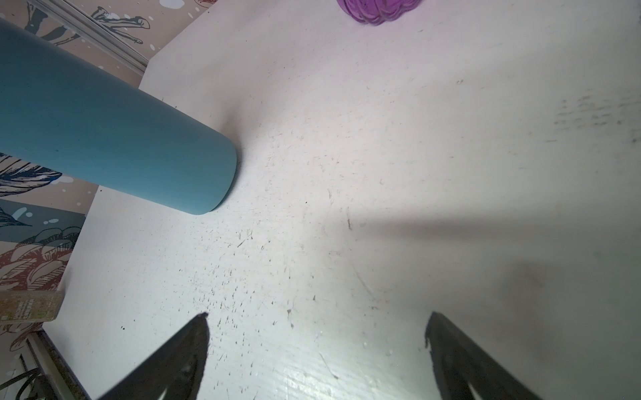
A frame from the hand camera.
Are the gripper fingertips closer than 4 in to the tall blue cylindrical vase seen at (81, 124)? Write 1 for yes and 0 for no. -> 0
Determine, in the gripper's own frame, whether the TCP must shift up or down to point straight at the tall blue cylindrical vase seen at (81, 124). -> up
